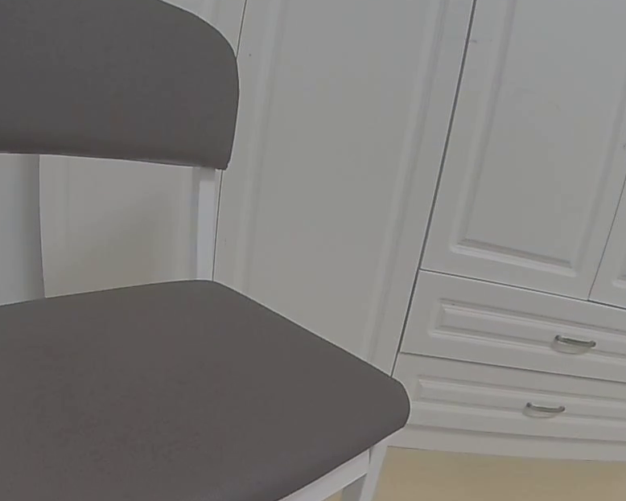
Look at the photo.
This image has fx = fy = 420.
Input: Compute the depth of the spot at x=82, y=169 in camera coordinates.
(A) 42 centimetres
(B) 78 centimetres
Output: B
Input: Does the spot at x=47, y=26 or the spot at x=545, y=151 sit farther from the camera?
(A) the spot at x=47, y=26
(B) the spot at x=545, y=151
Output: B
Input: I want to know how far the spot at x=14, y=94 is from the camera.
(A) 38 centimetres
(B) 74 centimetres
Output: A
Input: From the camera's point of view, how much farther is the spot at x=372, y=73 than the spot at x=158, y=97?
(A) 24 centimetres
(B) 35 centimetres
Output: A
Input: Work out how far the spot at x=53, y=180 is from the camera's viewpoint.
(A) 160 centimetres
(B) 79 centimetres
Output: B
